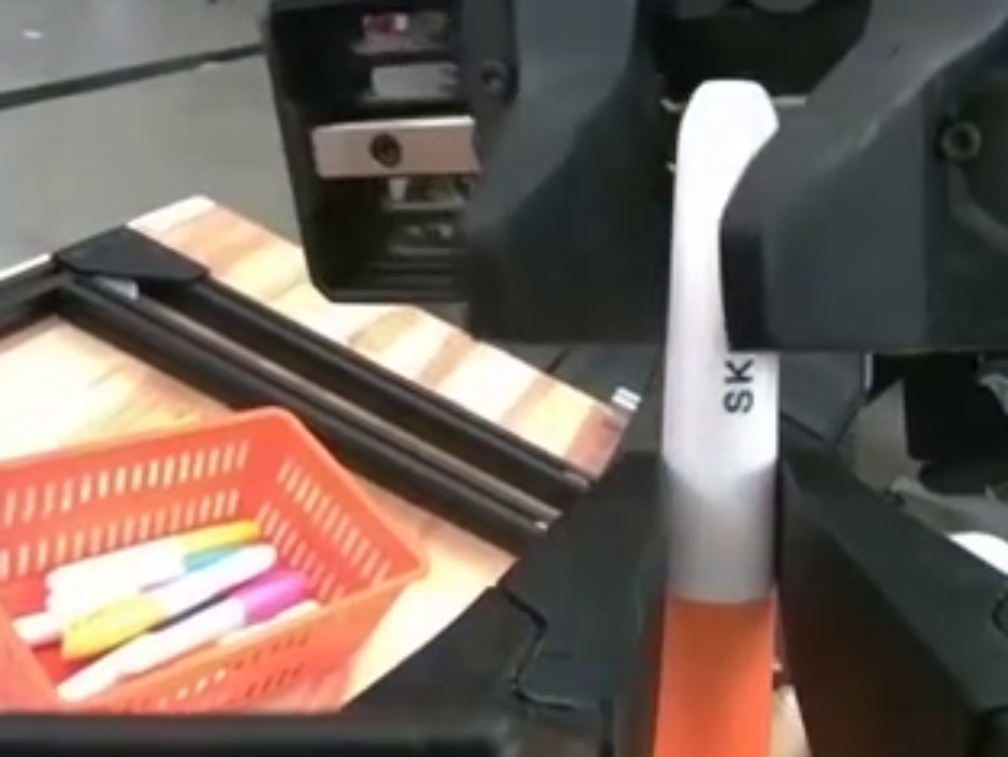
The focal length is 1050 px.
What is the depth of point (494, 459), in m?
0.576
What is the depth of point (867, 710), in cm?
7.7
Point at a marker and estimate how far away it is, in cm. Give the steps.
Position in the image: (722, 407)
Opposite edges: (663, 486), (773, 489)
Apparent size = √((773 − 663)² + (489 − 486)²) = 110 px
Physical size ≈ 1.1 cm
Depth = focal length × physical size / apparent size = 1050 × 1.1 / 110 = 10.5 cm
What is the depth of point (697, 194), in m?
0.101
